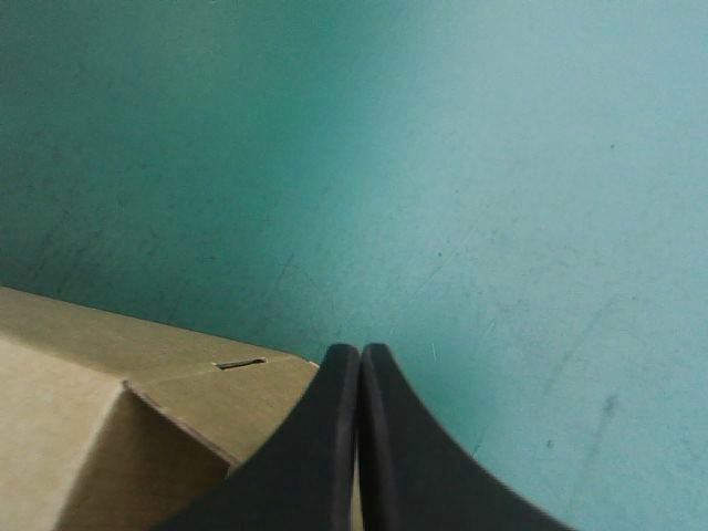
The spot at column 227, row 500 or the spot at column 592, row 410, which one's closer?

the spot at column 227, row 500

What is the direct line distance between the spot at column 227, row 500 and the spot at column 470, row 424?

about 255 millimetres

Does the spot at column 441, row 320 fall at a range of less than 700 millimetres from the camera?

yep

